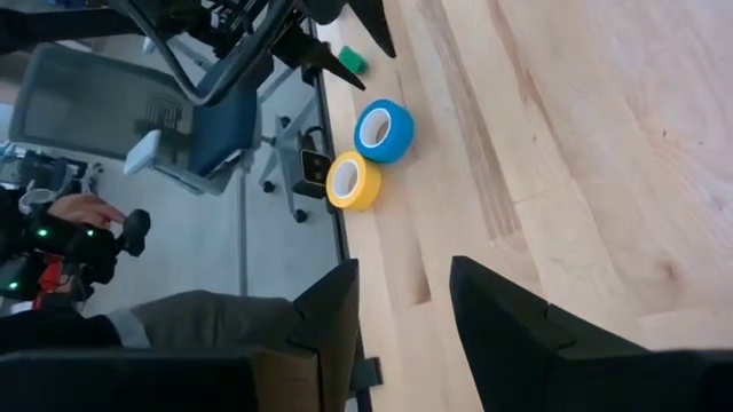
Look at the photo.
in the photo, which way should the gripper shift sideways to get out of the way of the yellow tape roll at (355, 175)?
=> right
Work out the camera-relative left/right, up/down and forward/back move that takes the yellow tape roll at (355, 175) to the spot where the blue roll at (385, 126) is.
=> 31 millimeters to the right, 50 millimeters up, 16 millimeters back
